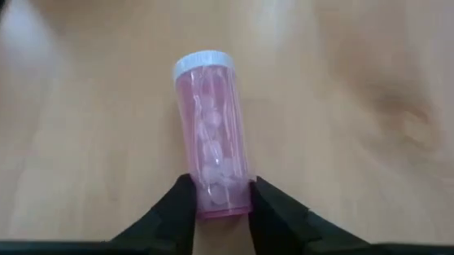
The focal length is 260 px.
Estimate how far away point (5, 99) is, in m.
0.127
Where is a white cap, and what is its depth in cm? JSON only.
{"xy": [204, 58], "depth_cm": 10.5}
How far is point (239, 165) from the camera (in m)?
0.100
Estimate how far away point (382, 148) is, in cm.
10.9
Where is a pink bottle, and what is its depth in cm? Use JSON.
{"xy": [204, 76], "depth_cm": 10.5}
